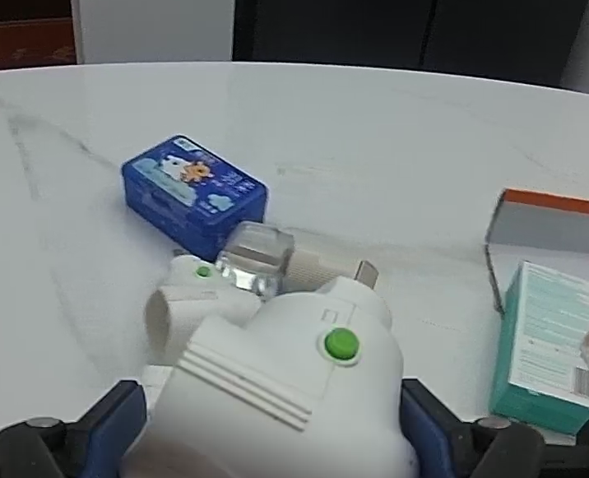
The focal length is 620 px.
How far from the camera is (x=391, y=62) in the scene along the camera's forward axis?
4.650 ft

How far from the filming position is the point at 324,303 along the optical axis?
13.7 centimetres

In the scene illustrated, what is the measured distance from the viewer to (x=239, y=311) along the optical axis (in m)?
0.307

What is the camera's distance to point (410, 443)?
0.399ft

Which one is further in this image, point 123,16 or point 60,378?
point 123,16

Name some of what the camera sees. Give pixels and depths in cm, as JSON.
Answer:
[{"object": "green button", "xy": [341, 345], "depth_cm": 12.4}]

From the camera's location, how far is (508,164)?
0.504m

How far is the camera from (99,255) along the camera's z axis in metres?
0.379

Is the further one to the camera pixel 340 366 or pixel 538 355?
pixel 538 355

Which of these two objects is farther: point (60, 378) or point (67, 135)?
point (67, 135)

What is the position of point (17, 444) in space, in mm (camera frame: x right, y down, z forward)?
(-46, 34, 91)

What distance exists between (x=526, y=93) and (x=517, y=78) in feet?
3.170

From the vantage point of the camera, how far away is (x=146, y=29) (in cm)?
125.8

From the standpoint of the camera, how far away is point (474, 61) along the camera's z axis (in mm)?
1429

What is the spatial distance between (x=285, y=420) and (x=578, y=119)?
22.82 inches

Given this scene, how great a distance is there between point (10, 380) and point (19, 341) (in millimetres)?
27

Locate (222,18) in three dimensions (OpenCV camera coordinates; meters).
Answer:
(-0.153, -0.480, 1.272)

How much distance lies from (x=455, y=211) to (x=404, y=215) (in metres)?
0.043
